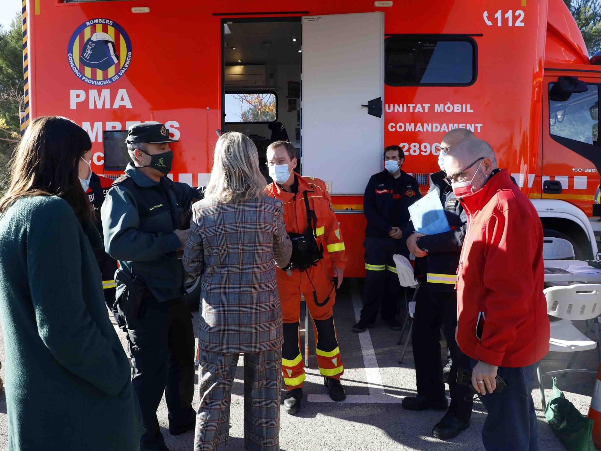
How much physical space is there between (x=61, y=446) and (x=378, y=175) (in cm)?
352

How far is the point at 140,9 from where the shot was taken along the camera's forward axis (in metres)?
4.39

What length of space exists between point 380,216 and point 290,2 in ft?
6.87

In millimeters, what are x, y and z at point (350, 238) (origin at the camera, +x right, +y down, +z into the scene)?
(480, 126, 4735)

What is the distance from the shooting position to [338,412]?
3211mm

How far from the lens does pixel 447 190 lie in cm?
305

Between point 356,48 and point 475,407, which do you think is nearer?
point 475,407

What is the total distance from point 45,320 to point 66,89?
3.77 m

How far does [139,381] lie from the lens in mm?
2610

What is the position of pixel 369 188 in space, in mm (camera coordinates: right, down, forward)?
(624, -333, 4454)

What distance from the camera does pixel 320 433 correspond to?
2959 mm

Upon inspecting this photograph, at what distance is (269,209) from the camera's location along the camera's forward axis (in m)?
2.34

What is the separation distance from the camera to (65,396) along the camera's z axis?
4.42ft

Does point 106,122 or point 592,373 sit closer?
point 592,373

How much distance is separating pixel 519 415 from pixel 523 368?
0.62 ft

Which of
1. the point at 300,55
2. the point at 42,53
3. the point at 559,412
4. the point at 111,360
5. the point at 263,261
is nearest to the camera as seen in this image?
the point at 111,360

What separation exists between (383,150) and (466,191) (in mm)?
2507

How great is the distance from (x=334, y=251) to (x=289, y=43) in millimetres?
3979

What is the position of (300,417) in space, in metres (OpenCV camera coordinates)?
(0.00, 1.23, 3.15)

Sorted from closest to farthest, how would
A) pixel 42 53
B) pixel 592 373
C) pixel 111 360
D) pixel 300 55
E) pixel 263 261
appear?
pixel 111 360, pixel 263 261, pixel 592 373, pixel 42 53, pixel 300 55

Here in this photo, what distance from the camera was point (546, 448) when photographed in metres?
2.75

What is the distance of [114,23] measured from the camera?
4.41 metres
